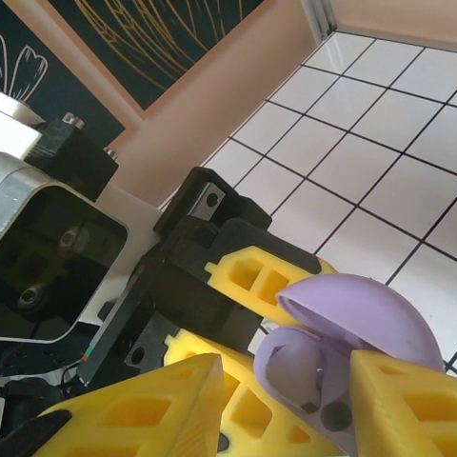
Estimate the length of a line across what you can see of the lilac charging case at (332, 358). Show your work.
Actual span ≈ 4.1 cm
Endpoints: (285, 405), (399, 294)
Span in pixels = √((399 - 285)² + (405 - 294)²) = 159 px
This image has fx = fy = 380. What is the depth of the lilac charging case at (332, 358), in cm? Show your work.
Distance = focal length · actual span / span in pixels = 380 · 4.1 / 159 = 9.8 cm
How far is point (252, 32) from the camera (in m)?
0.697
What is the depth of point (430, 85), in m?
0.559
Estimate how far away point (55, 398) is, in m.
0.402
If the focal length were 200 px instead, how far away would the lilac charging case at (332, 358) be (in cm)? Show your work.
Distance = focal length · actual span / span in pixels = 200 · 4.1 / 159 = 5.2 cm
